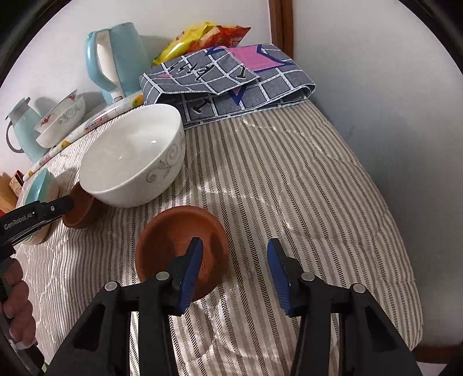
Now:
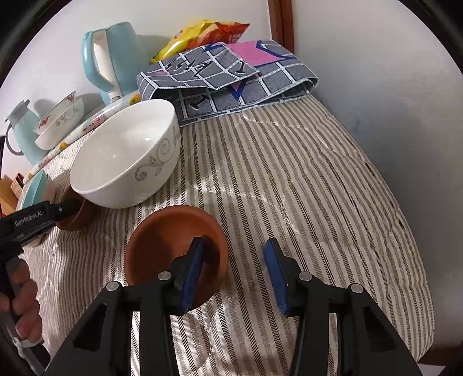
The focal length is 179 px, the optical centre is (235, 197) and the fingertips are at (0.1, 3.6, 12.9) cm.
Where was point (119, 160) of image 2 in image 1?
[125, 161]
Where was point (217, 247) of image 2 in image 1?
[219, 243]
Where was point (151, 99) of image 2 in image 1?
[157, 104]
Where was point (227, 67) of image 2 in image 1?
[228, 72]
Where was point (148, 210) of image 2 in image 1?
[155, 209]
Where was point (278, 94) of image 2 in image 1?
[276, 99]
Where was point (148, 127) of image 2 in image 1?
[155, 132]
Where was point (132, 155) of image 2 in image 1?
[138, 157]
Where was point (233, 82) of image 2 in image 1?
[234, 87]
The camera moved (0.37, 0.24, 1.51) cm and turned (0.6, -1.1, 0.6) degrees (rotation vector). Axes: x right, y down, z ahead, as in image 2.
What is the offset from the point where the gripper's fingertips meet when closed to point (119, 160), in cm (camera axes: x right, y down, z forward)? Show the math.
Match in image 1: (125, 161)
Lens distortion: too large to triangulate
Depth by eye: about 16.7 cm
Right of the camera: about -13.0 cm
Down from the camera: about -4.2 cm
From the fingertips = (right, down, depth) - fingertips = (-13.0, -4.2, 16.7) - (0.1, 3.6, 12.9) = (-13.1, -7.8, 3.8) cm
Between the fingers? no
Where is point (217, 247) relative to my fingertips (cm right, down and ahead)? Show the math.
Match in image 1: (219, 243)
Lens distortion: small
With the camera's turn undone = (219, 243) rotated by (-0.6, 1.1, -0.6) degrees = (223, 245)
Parallax in x = 223 - 217 = 6 px, too small to triangulate
Depth by eye: about 10.4 cm
Right of the camera = (x - centre x) * depth / focal length = (217 - 235) * 10.4 / 179 = -1.0 cm
Down from the camera = (y - centre y) * depth / focal length = (247 - 197) * 10.4 / 179 = 2.9 cm
From the fingertips = (right, down, depth) - fingertips = (-1.0, 2.9, 10.4) - (0.1, 3.6, 12.9) = (-1.1, -0.7, -2.5) cm
Between the fingers? maybe
